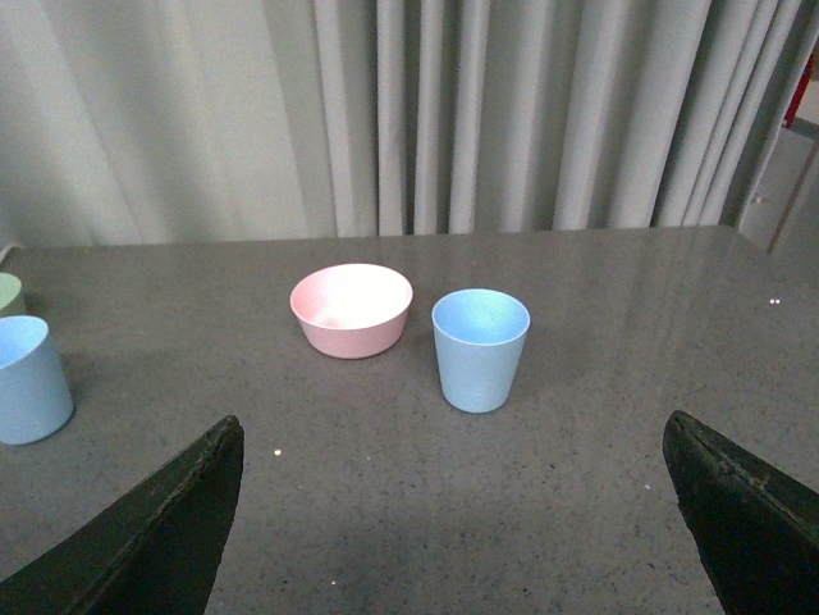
Input: Which side would I find the cup located at (481, 326) on relative to my fingers, left or right?
Output: right
Input: How far does the hand need to go straight ahead to be even with the cup located at (481, 326) (cm)? Number only.
Output: 30.7
